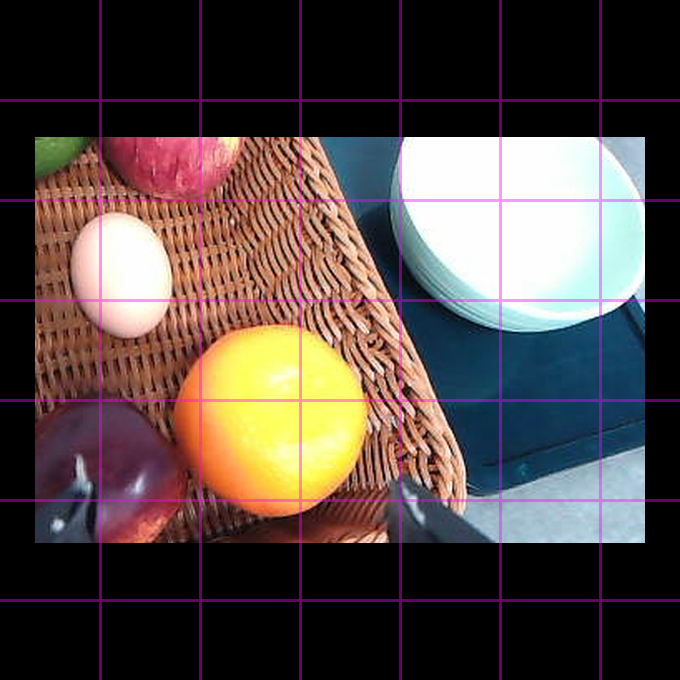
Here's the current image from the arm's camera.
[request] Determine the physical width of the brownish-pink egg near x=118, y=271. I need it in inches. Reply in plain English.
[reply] From the image, the width of the brownish-pink egg near x=118, y=271 is estimated at 1.7 inches.
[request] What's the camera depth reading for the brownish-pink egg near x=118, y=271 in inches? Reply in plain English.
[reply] The brownish-pink egg near x=118, y=271 is at a depth of 12.6 inches.
